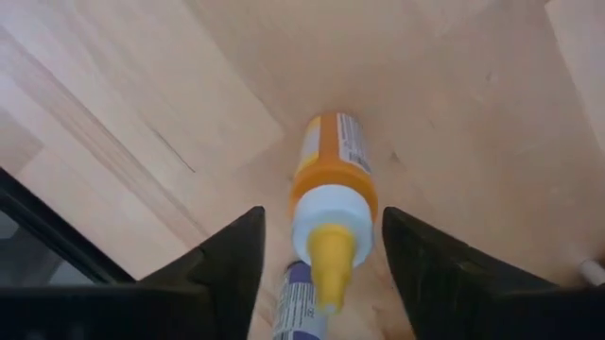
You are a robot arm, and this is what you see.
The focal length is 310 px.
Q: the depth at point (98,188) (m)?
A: Its depth is about 0.217 m.
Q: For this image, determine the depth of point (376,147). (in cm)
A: Around 18.5 cm.
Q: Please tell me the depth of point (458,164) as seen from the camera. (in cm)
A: About 18.4 cm from the camera.
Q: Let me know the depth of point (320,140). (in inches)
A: About 5.4 in from the camera.
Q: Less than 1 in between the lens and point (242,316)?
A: no
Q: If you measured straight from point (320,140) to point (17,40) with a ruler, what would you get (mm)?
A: About 186 mm apart.
